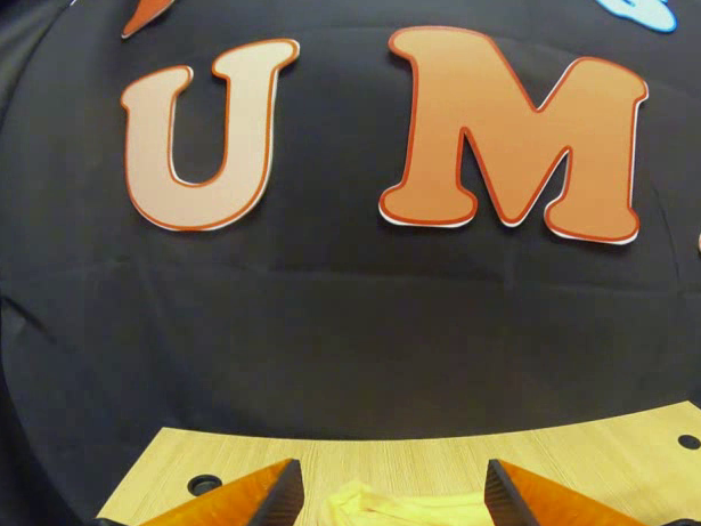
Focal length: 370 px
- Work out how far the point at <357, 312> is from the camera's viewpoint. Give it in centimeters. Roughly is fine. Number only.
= 51
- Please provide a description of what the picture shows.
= The picture shows the cut-out letters U and M on a black backdrop, above a light wooden surface with a piece of yellow material and two orange and dark gripper fingers at the lower edge.
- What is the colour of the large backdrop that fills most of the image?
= Black
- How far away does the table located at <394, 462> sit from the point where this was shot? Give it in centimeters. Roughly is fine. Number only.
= 48
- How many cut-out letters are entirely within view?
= Two letters
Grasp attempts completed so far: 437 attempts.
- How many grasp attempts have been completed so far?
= A total of 437 grasp attempts have been completed so far.
